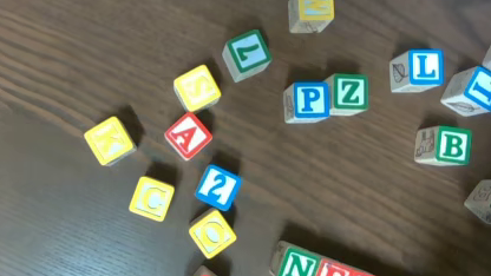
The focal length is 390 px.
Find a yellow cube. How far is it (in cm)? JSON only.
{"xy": [152, 196], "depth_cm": 31.0}
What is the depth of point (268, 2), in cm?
35.0
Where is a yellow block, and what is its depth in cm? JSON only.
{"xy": [107, 138], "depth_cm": 30.9}
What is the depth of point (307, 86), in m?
0.319
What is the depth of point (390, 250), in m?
0.349
